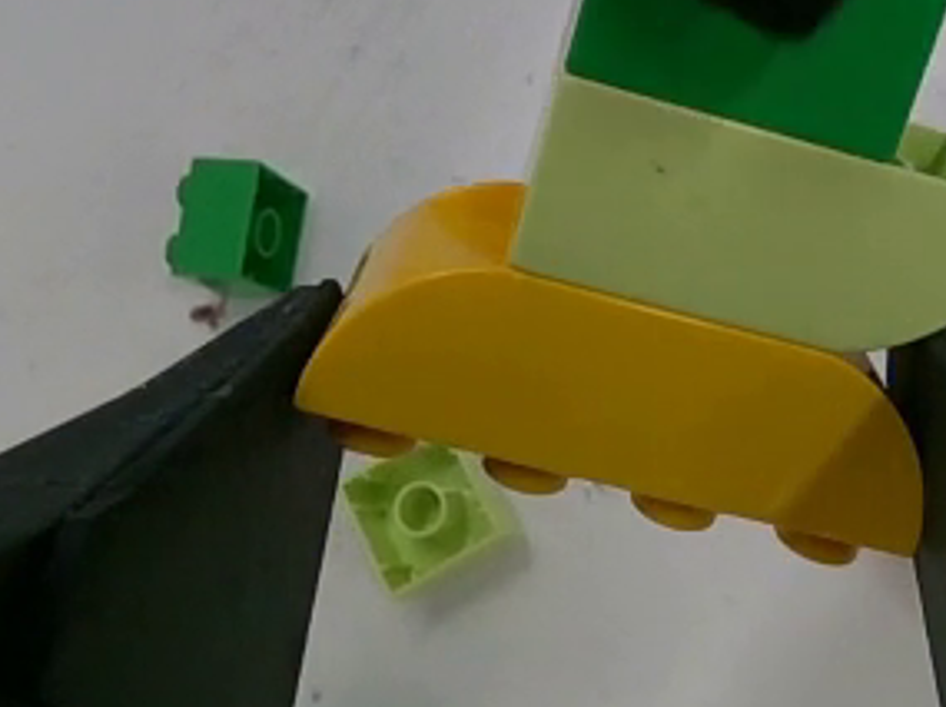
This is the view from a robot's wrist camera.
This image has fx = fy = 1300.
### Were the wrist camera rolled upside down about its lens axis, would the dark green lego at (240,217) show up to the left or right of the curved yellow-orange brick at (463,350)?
right

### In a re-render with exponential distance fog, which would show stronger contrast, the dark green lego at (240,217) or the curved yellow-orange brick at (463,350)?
the curved yellow-orange brick

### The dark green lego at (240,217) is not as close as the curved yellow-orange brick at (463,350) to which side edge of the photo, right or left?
right

